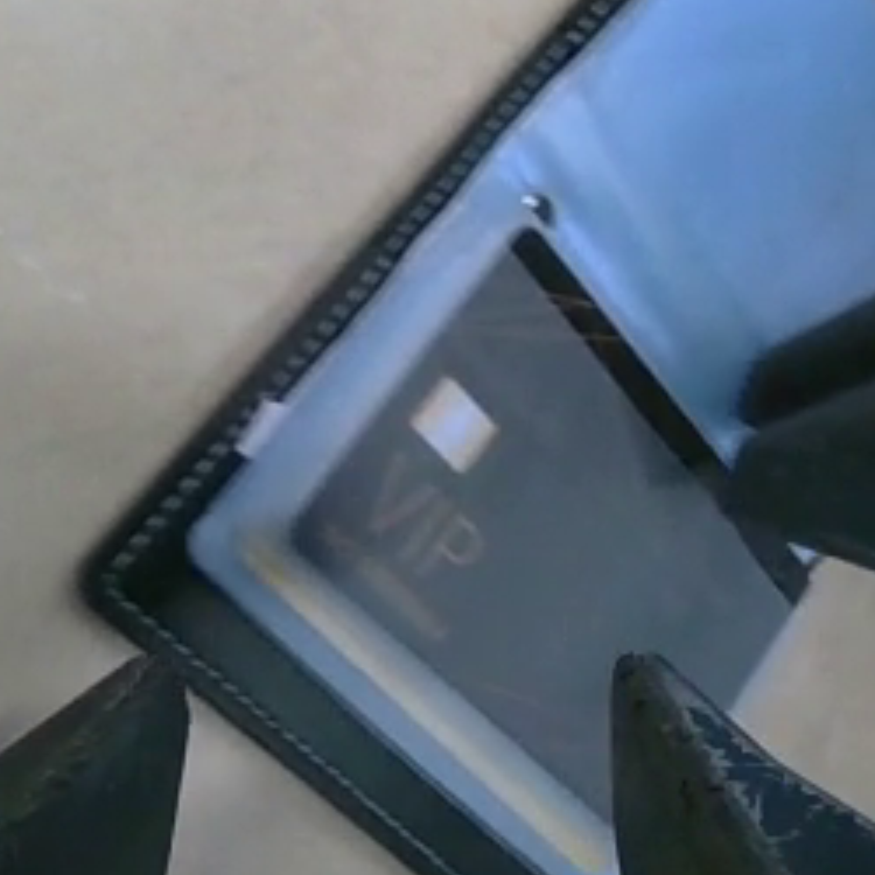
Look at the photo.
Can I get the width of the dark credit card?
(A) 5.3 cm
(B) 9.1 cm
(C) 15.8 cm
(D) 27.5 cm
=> (A)
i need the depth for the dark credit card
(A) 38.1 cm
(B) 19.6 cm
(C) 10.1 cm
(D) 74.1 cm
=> (B)
